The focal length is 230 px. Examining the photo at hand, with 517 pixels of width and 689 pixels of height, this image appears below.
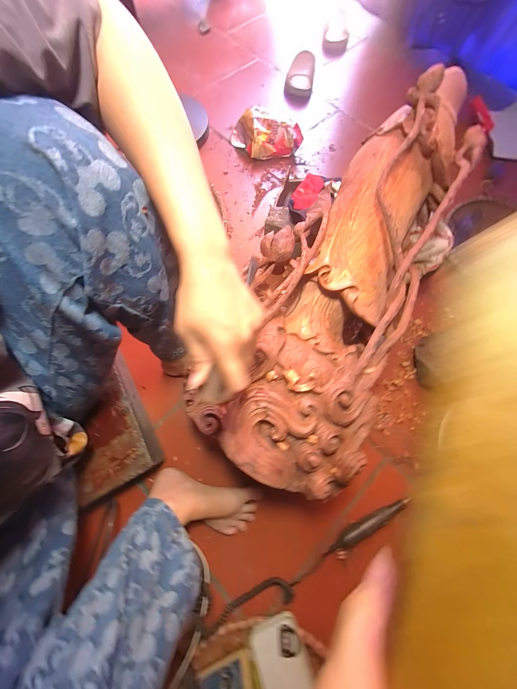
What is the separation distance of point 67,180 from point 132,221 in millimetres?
52

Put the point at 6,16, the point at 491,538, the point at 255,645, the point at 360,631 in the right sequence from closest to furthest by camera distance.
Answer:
the point at 491,538 < the point at 360,631 < the point at 6,16 < the point at 255,645

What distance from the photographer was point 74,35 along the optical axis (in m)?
0.158

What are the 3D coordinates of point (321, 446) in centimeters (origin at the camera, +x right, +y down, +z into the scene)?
(8.3, 13.5, 31.0)

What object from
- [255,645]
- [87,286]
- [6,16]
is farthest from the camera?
[255,645]

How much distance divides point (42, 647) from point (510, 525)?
388 mm

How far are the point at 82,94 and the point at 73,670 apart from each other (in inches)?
19.16

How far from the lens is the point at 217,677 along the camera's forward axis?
0.372 meters

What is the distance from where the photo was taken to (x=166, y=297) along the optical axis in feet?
0.987

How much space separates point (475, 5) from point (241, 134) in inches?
34.12

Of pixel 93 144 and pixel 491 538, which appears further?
pixel 93 144

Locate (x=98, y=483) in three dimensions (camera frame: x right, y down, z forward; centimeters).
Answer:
(-28.5, 24.8, 41.5)

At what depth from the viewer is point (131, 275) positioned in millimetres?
241

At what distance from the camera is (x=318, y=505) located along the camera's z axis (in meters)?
0.460

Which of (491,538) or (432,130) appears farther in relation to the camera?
(432,130)

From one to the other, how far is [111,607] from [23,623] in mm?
75

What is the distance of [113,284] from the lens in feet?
0.775

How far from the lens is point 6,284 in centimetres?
19.6

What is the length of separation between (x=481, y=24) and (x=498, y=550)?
1.540 meters

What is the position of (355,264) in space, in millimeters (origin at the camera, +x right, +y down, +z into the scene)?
(153, -126, 366)

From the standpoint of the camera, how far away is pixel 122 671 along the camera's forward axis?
0.240 m

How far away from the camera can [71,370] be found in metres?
0.301

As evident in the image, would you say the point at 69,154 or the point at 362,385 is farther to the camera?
the point at 362,385
